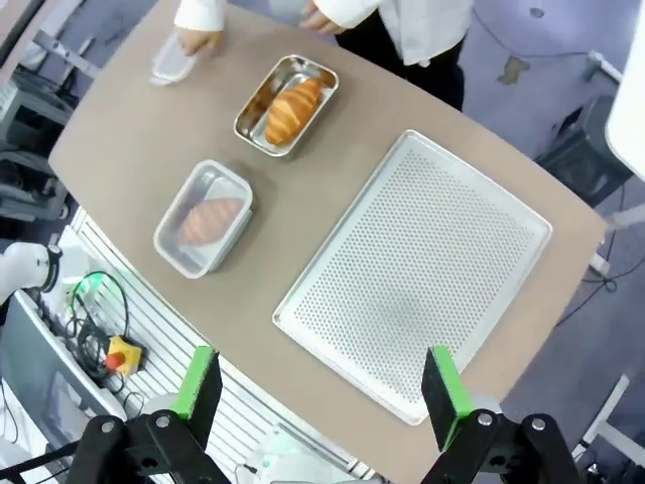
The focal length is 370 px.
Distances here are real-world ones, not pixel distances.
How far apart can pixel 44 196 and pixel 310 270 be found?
1.941 meters

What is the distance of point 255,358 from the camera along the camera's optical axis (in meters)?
0.621

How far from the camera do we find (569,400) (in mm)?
1247

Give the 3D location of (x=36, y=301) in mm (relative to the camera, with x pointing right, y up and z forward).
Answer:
(-930, -168, 903)

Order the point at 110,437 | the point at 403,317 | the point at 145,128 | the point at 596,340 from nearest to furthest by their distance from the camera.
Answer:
the point at 110,437
the point at 403,317
the point at 145,128
the point at 596,340

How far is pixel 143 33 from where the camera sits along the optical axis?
0.748 meters

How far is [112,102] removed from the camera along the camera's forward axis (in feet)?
2.434

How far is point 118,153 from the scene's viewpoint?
72.1cm

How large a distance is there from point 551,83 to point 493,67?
30.1 centimetres

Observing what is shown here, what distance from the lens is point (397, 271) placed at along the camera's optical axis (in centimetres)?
58.8

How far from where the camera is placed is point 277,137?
0.589m

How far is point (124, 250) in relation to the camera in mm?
696

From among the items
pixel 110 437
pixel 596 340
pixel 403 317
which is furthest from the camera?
pixel 596 340

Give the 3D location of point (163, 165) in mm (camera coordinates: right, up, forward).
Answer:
(-338, 174, 696)

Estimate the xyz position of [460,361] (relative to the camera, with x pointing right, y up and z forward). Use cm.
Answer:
(21.6, -18.1, 54.7)

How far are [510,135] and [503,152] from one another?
1.023m

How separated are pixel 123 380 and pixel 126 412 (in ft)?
0.296

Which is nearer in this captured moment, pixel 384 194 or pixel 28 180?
pixel 384 194

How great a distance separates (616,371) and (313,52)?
1.723 meters

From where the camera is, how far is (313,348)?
0.599 m

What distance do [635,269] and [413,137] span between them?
4.696ft

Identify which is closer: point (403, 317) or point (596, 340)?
point (403, 317)
